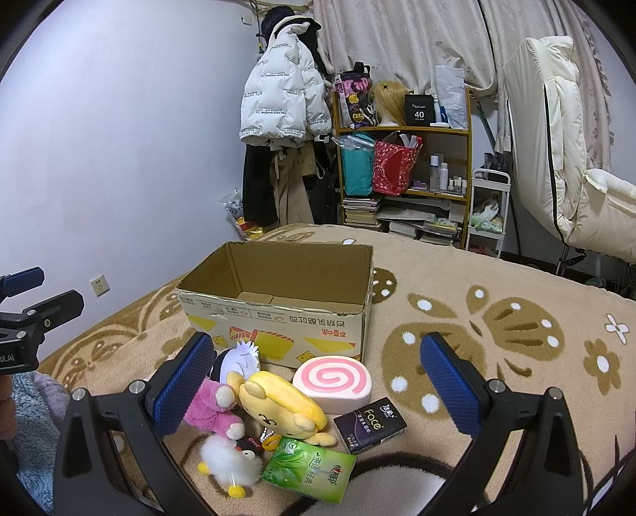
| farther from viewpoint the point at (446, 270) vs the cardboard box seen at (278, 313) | The point at (446, 270) |
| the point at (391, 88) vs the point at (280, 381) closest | The point at (280, 381) |
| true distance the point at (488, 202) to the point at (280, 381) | 126.0 centimeters |
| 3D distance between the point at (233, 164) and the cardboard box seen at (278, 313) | 135.8 centimeters |
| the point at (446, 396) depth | 7.5 centimeters |
